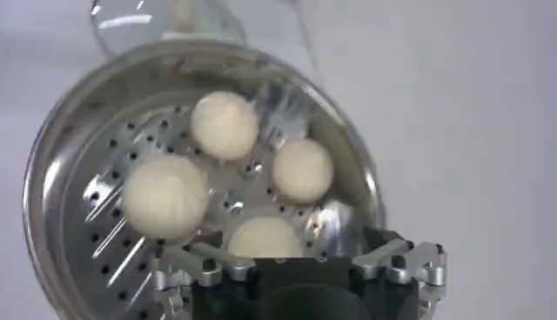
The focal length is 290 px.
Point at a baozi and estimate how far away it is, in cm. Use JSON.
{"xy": [166, 196], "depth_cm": 24.0}
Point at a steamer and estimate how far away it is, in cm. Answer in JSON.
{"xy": [65, 156], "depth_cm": 23.7}
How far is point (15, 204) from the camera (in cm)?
34.8
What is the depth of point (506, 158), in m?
0.378
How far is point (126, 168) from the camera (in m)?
0.273
